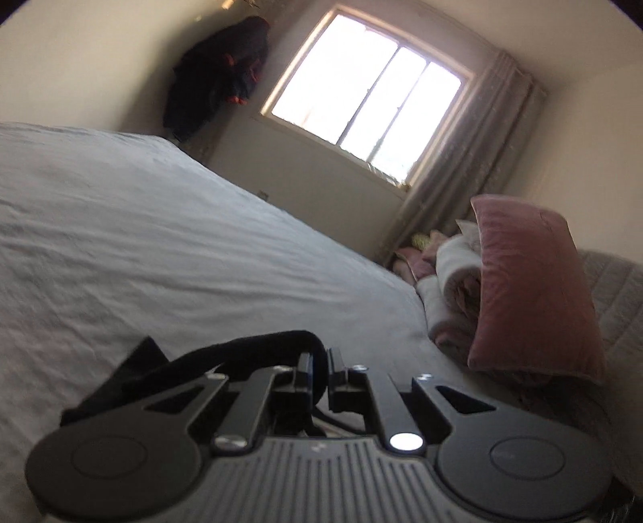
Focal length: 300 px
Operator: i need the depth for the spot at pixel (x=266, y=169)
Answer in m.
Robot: Approximately 2.273 meters.
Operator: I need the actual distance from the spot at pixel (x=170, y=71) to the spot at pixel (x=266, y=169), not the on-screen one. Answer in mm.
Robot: Approximately 1154 millimeters.
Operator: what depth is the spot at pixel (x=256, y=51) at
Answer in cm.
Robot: Approximately 177.8 centimeters.
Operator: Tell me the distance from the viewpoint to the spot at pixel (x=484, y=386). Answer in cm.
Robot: Approximately 68.5 centimeters.
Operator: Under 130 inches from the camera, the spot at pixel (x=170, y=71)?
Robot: Yes.
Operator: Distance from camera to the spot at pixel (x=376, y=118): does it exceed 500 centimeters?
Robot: No.
